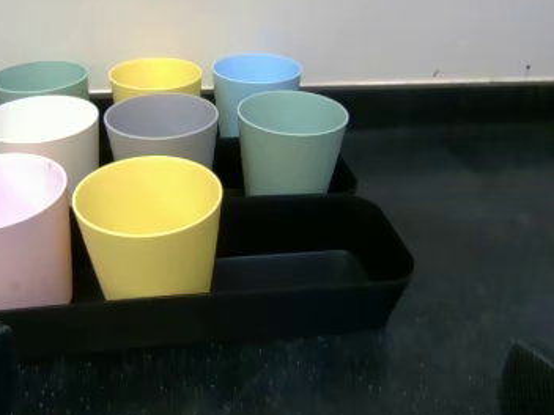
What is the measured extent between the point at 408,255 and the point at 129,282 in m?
0.16

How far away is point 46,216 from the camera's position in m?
0.25

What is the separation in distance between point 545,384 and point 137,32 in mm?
445

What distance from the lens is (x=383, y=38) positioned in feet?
1.65

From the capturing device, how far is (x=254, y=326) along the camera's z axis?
0.953 ft

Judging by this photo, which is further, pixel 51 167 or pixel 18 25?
pixel 18 25

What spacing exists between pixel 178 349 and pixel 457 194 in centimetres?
28.9

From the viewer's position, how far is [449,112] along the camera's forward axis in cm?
55.6

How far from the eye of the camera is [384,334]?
310mm

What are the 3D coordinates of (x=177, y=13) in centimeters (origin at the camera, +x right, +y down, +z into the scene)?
(-9.0, -17.4, 44.9)

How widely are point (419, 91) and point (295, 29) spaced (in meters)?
0.15

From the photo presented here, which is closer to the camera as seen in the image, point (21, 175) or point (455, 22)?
point (21, 175)

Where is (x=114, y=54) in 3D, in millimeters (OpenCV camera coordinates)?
(-152, -143, 462)

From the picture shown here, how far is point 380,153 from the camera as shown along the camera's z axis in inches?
20.63

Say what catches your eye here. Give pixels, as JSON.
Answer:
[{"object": "cups", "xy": [147, 220]}]

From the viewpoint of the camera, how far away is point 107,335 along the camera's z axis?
27.2 centimetres

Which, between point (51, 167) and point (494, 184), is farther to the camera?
point (494, 184)

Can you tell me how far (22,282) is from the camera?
9.93 inches
